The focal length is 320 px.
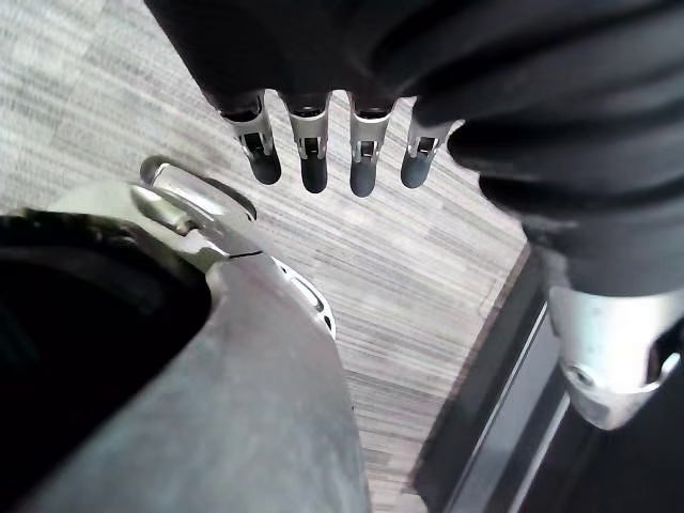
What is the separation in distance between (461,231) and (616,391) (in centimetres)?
62.9

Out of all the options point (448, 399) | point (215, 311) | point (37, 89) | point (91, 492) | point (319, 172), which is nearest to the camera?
point (91, 492)

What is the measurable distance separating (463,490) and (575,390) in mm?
744

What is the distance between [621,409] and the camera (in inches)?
4.34

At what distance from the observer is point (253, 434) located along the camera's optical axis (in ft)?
0.29

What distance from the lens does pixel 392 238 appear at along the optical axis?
2.184ft

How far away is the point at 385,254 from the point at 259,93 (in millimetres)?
577

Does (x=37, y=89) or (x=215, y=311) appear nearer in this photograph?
(x=215, y=311)

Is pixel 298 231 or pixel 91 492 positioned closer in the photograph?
pixel 91 492

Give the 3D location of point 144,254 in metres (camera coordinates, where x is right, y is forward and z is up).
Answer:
(-0.087, 0.137, 0.005)

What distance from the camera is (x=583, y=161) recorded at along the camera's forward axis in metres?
0.06

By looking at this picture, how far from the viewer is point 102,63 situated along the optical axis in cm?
48.1

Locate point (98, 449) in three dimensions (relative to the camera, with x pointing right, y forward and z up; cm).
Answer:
(-5.1, 6.5, -3.7)

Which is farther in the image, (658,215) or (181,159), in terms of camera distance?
(181,159)

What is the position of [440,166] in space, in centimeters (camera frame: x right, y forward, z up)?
(18.3, 66.4, 20.4)

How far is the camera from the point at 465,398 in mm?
785

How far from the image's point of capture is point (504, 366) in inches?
28.65

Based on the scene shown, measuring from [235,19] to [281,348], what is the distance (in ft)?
0.34

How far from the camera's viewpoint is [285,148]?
57.6cm

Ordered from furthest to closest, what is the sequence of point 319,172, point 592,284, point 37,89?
1. point 37,89
2. point 319,172
3. point 592,284

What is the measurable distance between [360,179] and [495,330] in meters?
0.72

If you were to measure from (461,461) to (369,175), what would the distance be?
802 mm

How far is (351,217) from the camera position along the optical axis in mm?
635
